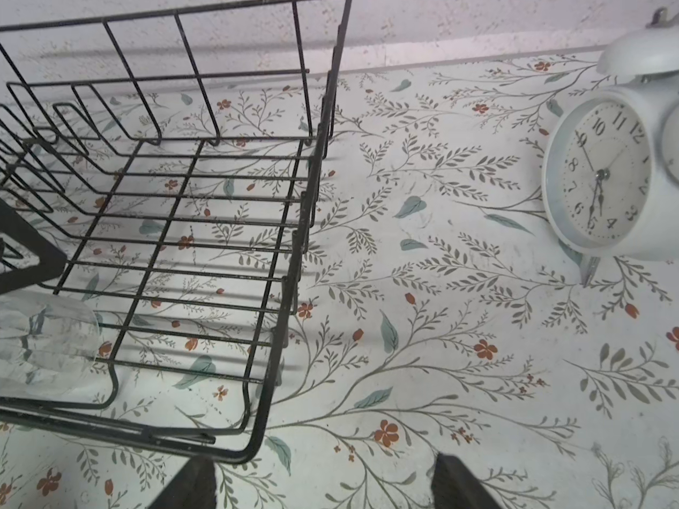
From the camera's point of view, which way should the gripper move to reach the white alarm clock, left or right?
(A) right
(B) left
(A)
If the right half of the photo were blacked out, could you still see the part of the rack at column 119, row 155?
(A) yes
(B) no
(A)
